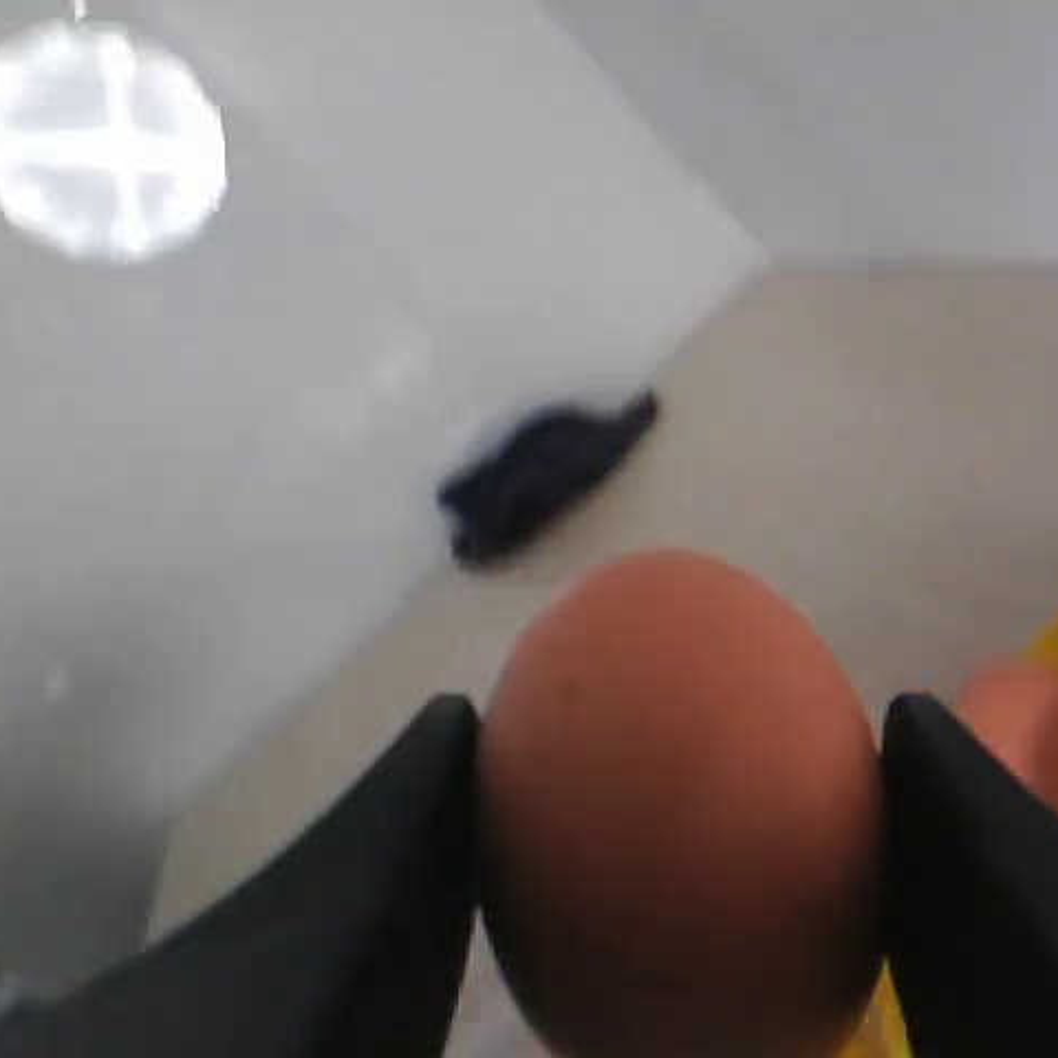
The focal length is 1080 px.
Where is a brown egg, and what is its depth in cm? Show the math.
Position in the image: (679, 759)
Opposite edges: (479, 804), (880, 804)
Span in the image = 880 - 479 = 401 px
Real span ≈ 3.8 cm
Distance from the camera = focal length × real span / span in the image = 1080 × 3.8 / 401 = 10.2 cm
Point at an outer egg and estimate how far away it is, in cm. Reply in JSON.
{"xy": [1032, 715], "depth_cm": 27.0}
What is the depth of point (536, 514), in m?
0.836
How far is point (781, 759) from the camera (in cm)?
9.7
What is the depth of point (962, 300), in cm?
65.5
